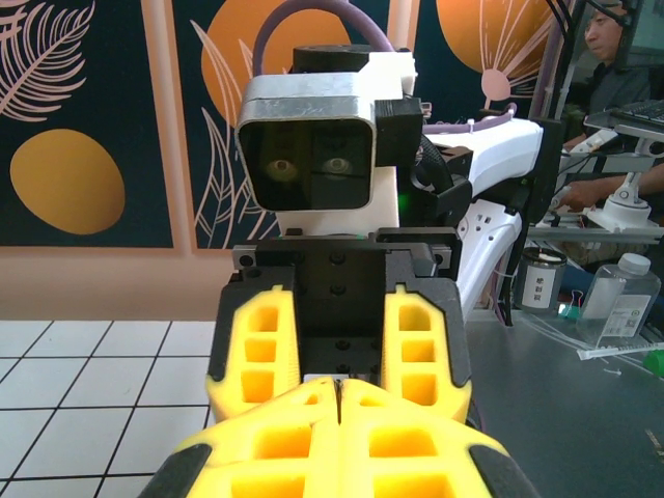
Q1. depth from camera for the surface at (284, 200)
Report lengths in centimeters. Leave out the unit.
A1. 14.8

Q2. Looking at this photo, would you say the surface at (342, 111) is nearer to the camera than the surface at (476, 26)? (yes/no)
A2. yes

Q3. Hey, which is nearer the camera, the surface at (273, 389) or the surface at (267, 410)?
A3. surface at (267, 410)

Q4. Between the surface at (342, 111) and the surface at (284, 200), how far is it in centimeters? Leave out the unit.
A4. 4.2

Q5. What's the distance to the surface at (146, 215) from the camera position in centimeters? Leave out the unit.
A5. 70.9

